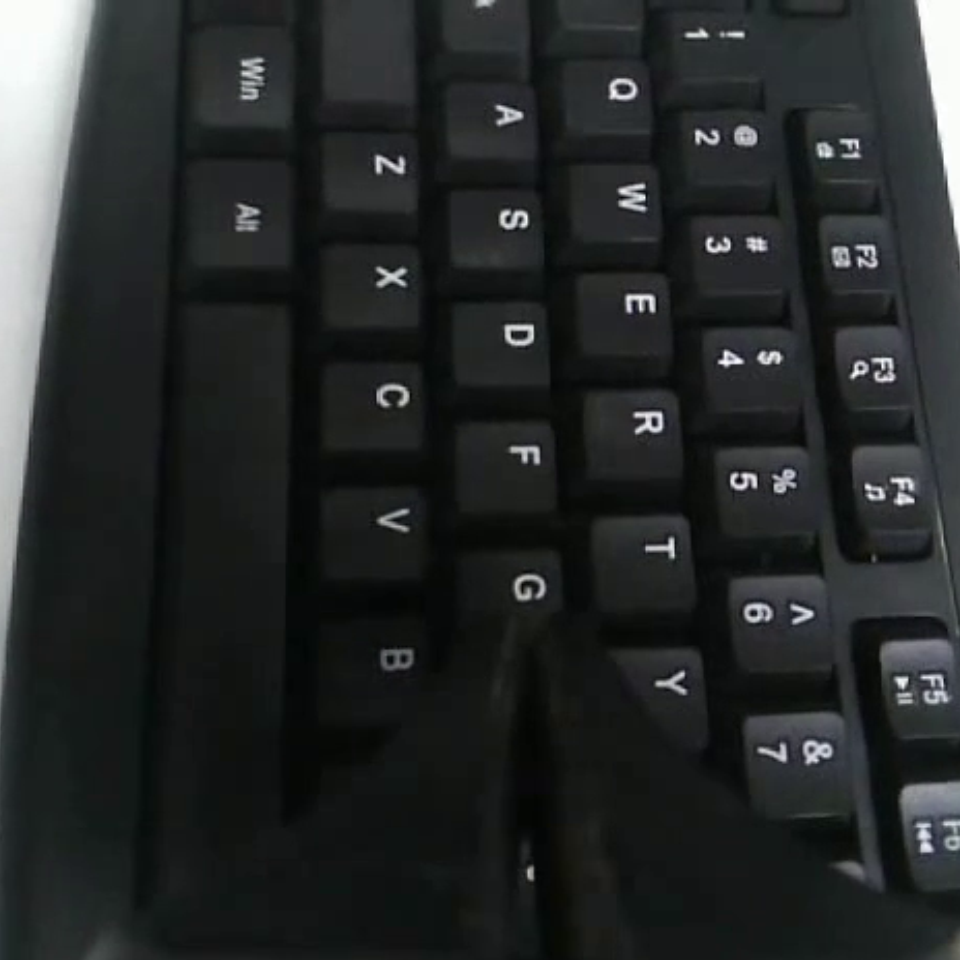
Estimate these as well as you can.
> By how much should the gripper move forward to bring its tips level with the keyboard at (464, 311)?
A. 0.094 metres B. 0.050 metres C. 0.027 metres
B
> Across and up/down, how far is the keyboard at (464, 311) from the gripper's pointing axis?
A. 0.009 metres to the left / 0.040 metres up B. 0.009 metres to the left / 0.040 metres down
A
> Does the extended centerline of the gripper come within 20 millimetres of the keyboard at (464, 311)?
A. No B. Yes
A
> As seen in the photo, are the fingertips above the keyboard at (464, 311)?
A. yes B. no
B
